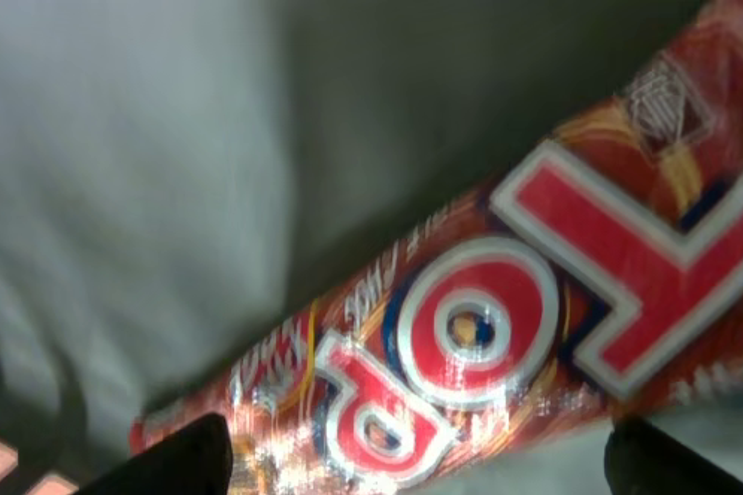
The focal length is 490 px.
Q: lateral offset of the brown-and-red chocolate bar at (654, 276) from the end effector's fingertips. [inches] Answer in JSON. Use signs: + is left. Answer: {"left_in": -1.3}
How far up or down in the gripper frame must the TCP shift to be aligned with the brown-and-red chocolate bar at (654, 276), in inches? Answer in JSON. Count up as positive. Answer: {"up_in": 1.7}
